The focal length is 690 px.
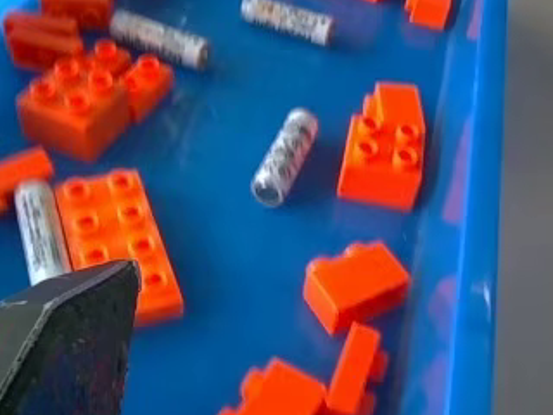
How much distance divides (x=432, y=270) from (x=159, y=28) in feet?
0.560

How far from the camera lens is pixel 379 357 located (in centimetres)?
20.3

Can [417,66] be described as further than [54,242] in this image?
Yes

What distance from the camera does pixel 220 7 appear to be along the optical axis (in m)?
0.349

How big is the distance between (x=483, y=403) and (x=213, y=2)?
26.1 cm

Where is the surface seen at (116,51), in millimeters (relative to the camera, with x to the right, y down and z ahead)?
(-67, -66, 299)

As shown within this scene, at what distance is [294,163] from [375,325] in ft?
0.239

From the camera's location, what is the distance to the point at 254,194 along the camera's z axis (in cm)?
25.7

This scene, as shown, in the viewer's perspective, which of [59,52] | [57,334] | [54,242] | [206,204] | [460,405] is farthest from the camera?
[59,52]

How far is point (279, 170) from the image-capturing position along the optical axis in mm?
254

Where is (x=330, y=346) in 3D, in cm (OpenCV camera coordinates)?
(1.8, 4.5, 21.6)

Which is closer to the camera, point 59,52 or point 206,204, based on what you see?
point 206,204

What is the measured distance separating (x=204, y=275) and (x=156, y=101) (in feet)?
0.308

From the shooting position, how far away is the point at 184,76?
12.20 inches

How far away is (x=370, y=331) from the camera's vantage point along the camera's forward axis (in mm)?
205

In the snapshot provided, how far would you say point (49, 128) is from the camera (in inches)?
10.45

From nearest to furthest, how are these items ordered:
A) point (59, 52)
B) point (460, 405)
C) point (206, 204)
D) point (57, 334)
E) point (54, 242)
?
point (57, 334) → point (460, 405) → point (54, 242) → point (206, 204) → point (59, 52)

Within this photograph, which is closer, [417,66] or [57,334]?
[57,334]

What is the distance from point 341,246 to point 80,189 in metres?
0.095

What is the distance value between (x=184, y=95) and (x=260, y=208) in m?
0.072

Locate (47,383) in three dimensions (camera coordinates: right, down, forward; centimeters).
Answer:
(-2.3, 1.8, 6.8)

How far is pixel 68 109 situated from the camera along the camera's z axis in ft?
0.850

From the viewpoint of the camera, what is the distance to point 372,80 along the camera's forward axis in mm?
318
